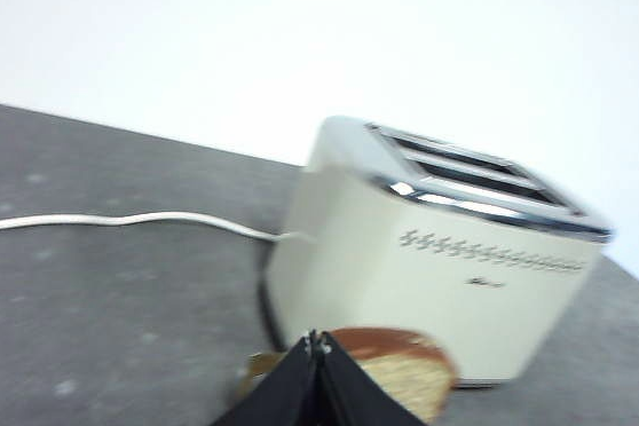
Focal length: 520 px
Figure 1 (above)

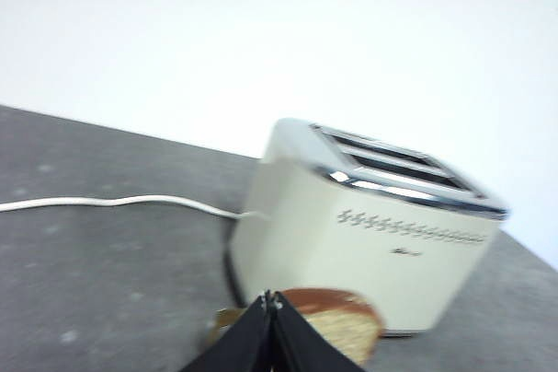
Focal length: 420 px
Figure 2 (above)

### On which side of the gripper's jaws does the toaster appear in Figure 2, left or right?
Right

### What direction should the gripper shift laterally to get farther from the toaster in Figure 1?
Left

